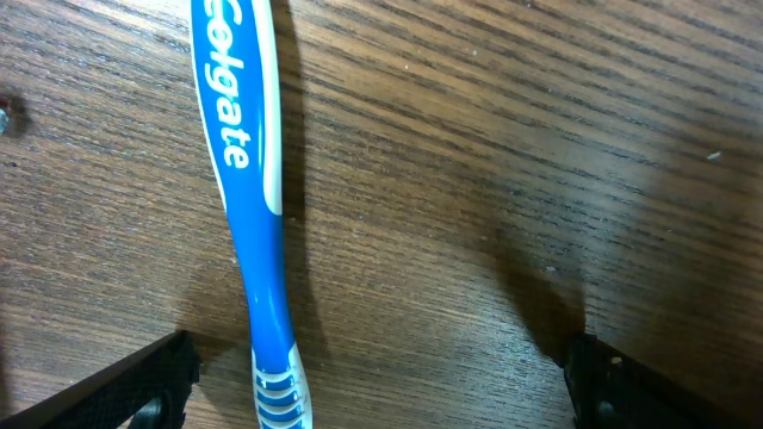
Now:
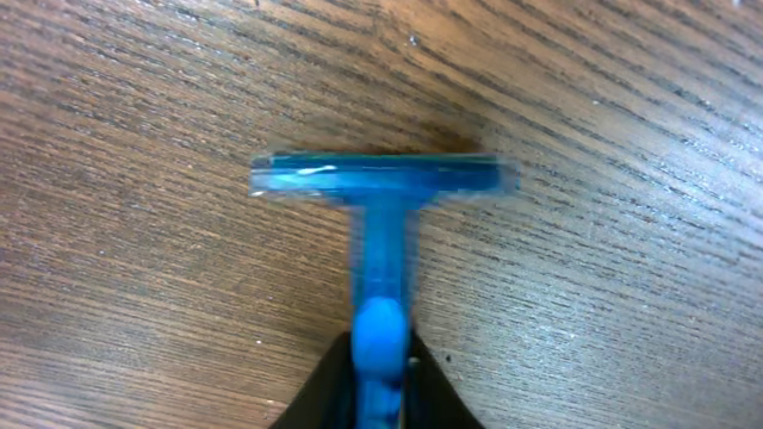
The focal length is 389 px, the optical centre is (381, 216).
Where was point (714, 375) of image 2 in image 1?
[431, 309]
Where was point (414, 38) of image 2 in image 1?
out of view
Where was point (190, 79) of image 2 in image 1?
out of view
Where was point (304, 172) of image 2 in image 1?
out of view
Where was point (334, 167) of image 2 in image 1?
out of view
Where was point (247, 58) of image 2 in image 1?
out of view
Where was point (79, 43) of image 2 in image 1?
out of view
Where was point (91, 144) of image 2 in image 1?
out of view
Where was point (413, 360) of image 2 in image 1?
on the gripper
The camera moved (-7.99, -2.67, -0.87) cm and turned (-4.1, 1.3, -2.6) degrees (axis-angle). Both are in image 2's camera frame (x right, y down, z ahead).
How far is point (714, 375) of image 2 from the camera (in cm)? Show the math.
Match in image 1: (431, 309)
Lens distortion: small
Without the rotation = (431, 309) rotated by (4.1, -1.3, 2.6) degrees = (418, 282)
Shift in x = 418 − 714 = -296 px
Pixels from centre = 418 − 381 = 37 px
Depth = (focal length × move right − pixels from centre × move ahead) ÷ shift = (389 × (-7.99) − 37 × (-0.87)) ÷ (-296) = (-3108.11 − (-32.19)) ÷ (-296) = -3075.92 ÷ (-296) = 10.4 cm
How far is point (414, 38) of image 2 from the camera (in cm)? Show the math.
Match in image 1: out of view, so can't triangulate
Depth ≈ 6.3 cm
